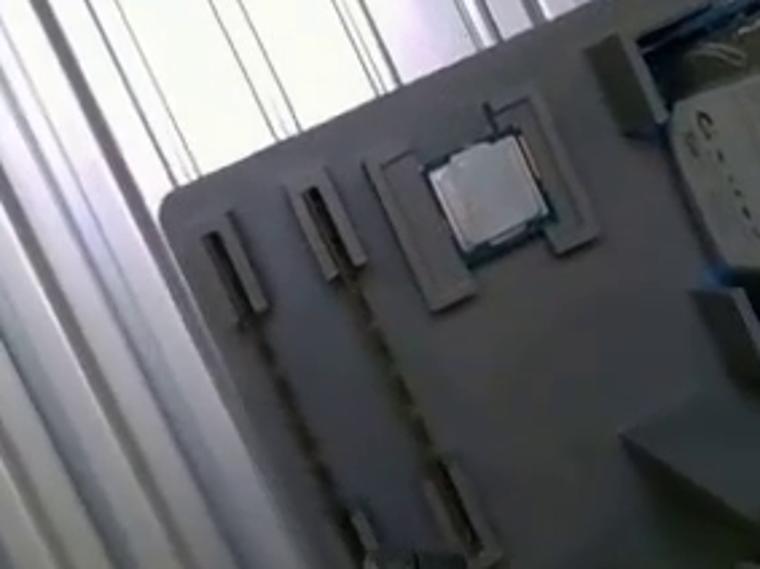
| the square silver processor chip at 490,197 grasp width (centimeters) | 3 |
